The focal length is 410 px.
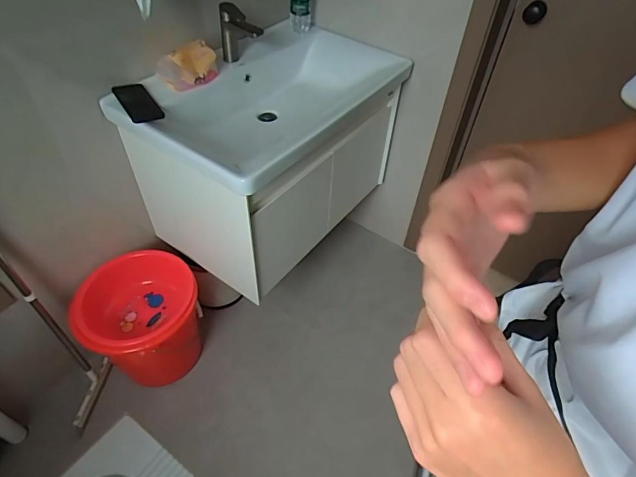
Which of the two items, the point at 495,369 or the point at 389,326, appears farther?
the point at 389,326

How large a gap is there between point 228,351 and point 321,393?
360 millimetres

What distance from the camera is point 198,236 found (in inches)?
47.41

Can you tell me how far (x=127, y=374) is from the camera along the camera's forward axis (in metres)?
1.366

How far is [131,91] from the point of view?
1056 millimetres

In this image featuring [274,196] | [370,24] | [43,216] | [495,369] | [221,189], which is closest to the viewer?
[495,369]

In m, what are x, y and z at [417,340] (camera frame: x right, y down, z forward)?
(0.057, 0.058, 0.234)

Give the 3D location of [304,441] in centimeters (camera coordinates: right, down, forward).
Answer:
(-4.0, 64.6, 132.9)

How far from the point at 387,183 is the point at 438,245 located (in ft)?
4.913

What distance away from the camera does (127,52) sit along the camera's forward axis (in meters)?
1.133

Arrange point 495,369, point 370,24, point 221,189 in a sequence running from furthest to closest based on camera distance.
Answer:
point 370,24
point 221,189
point 495,369

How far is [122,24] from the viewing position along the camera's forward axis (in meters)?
1.218

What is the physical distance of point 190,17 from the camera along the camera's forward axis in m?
1.205

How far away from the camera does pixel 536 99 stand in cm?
142.0

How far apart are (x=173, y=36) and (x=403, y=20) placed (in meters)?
0.702

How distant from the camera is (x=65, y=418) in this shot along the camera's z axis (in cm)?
137.6

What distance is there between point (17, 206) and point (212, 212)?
736 millimetres

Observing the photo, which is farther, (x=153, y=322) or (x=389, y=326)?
(x=389, y=326)

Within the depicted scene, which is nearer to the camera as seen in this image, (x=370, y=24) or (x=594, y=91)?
(x=370, y=24)

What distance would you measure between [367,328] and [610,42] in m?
1.274

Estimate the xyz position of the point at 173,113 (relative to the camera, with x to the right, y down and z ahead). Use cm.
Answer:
(-36.4, -31.8, 106.4)

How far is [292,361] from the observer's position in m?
1.477

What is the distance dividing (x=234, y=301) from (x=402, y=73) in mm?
1005
